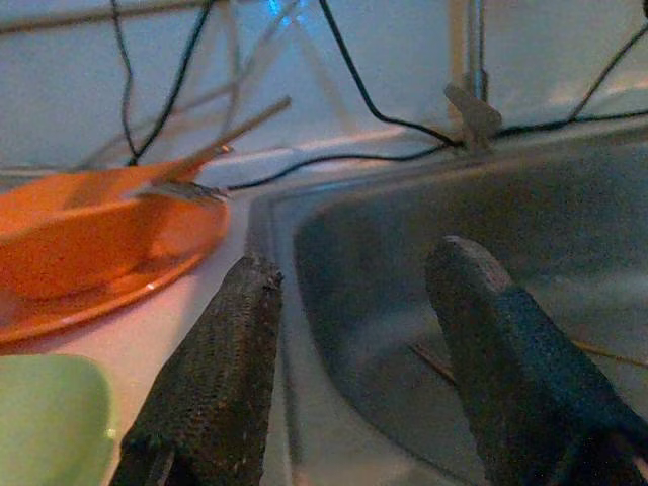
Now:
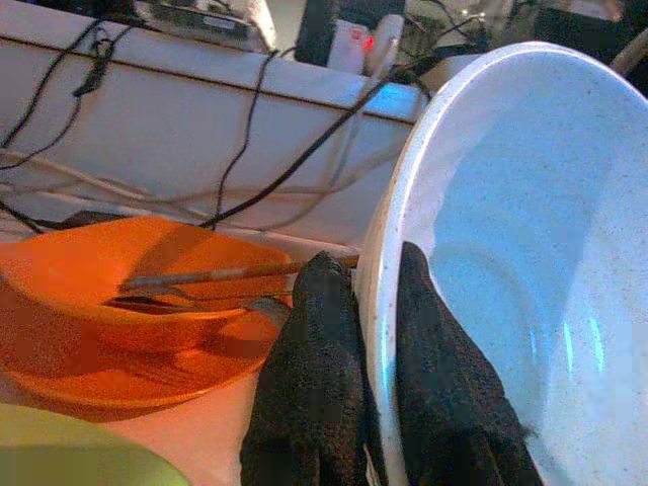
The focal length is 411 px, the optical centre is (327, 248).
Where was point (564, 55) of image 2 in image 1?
out of view
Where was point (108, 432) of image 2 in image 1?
[22, 355]
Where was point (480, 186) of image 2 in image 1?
out of view
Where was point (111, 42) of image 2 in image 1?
out of view
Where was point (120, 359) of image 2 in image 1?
[46, 304]
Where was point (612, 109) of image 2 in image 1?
out of view
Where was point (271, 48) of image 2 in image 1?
out of view
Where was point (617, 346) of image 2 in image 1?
out of view
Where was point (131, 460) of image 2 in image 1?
[45, 366]
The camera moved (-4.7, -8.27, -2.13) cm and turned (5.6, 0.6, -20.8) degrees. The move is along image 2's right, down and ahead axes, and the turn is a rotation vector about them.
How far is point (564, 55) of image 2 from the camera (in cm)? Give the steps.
In image 1: out of view, so can't triangulate
Depth ~ 9.8 cm
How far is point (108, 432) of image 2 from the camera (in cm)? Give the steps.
In image 1: (22, 355)
Lens distortion: small
Corrected for the turn = (22, 355) rotated by (-5.6, -0.6, 20.8) degrees = (-16, 278)
Shift in y = 278 - 432 = -154 px
Pixels from centre = 278 - 248 = 30 px
Depth = (focal length * move down - pixels from centre * move ahead) / shift = (411 * (-8.27) - 30 * (-2.13)) / (-154) = (-3398.97 - (-63.9)) / (-154) = -3335.07 / (-154) = 21.7 cm
